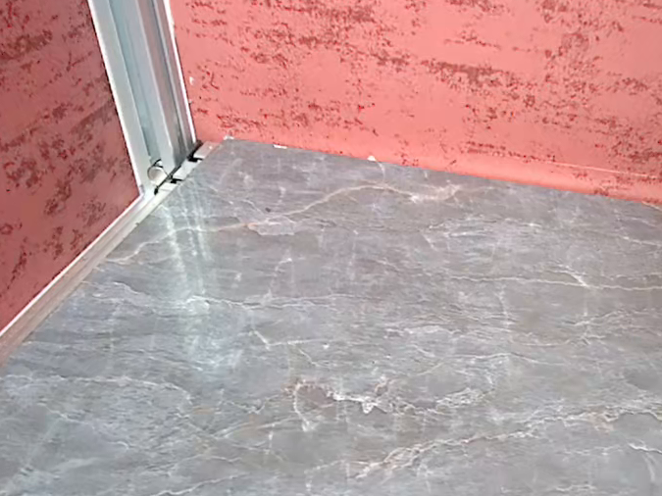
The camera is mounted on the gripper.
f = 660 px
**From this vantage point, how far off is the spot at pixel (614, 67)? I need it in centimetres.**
39.6 centimetres

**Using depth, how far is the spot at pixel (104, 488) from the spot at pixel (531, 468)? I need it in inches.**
6.2 inches

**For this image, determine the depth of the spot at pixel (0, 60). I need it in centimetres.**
40.1 centimetres

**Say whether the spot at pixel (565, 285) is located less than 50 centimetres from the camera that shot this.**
Yes

